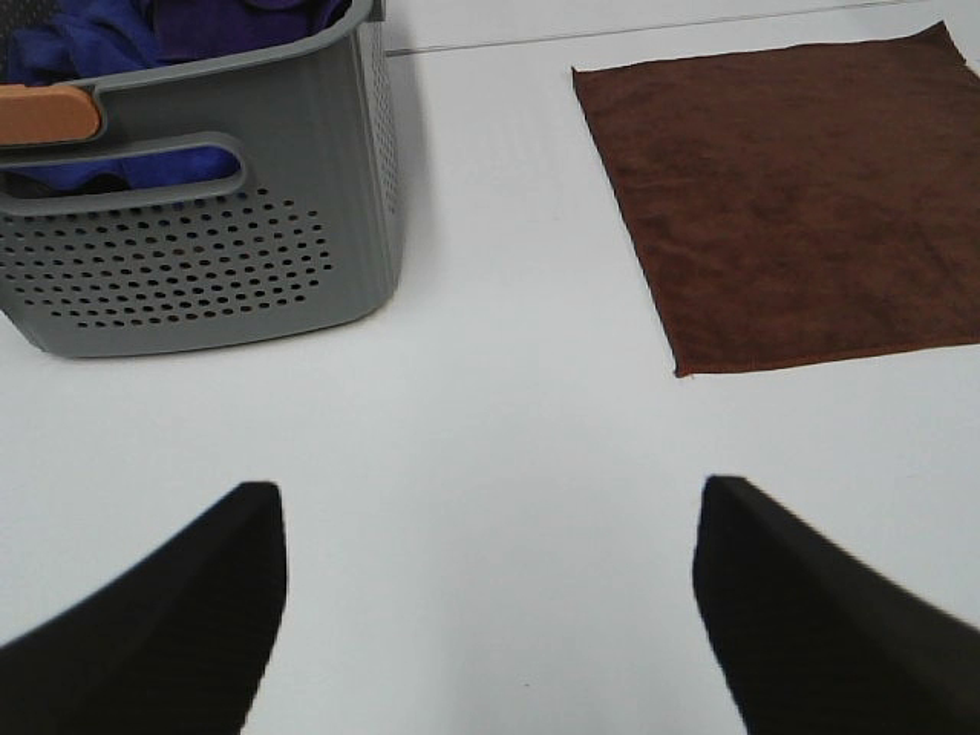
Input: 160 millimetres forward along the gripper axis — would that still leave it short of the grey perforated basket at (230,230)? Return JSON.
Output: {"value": true}
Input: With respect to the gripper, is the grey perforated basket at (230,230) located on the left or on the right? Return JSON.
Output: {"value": "left"}
